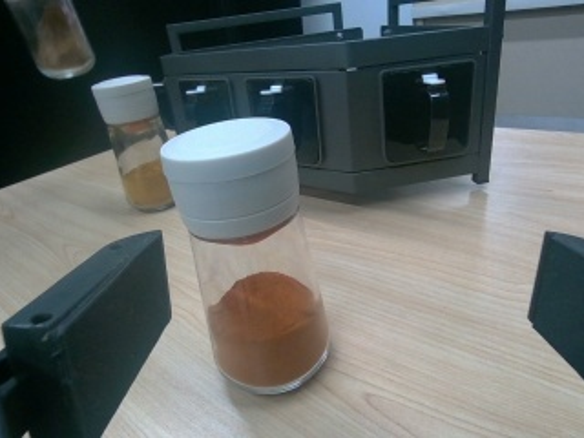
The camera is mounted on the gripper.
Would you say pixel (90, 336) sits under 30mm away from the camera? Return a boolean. False
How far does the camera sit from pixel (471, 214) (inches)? I'd estimate 15.1in.
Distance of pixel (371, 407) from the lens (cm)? 21.1cm from the camera.
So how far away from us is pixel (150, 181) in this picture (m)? Close to 0.487m.
